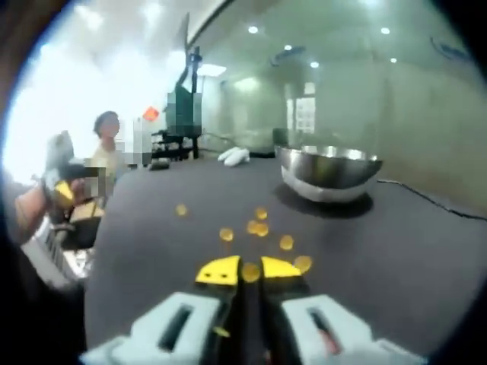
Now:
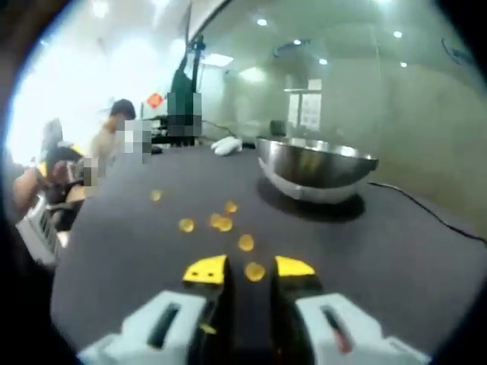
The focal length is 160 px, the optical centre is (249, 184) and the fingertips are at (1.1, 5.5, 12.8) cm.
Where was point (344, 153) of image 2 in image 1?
[352, 156]
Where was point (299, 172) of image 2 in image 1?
[318, 176]
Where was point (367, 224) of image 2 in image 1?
[376, 220]
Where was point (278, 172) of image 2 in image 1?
[301, 177]
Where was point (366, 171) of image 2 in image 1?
[373, 171]
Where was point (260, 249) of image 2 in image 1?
[296, 248]
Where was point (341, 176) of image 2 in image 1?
[352, 177]
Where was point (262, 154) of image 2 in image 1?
[284, 162]
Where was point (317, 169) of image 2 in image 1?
[332, 172]
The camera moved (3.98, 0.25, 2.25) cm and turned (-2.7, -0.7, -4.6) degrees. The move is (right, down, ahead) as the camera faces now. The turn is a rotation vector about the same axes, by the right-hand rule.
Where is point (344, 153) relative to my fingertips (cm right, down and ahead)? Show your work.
Same point in image 1: (352, 156)
Lens distortion: too large to triangulate
Depth by eye ≈ 27.6 cm
Right of the camera ≈ 18.8 cm
Down from the camera ≈ -6.2 cm
From the fingertips = (right, down, depth) − fingertips = (18.8, -6.2, 27.6) − (1.1, 5.5, 12.8) = (17.7, -11.7, 14.8) cm
Between the fingers? no
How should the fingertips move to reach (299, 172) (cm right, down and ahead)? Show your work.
Same point in image 1: (318, 176)
Lens distortion: too large to triangulate
Depth by eye ≈ 17.5 cm
Right of the camera ≈ 5.6 cm
Down from the camera ≈ -1.4 cm
From the fingertips = (right, down, depth) − fingertips = (5.6, -1.4, 17.5) − (1.1, 5.5, 12.8) = (4.5, -6.9, 4.7) cm
Between the fingers? no
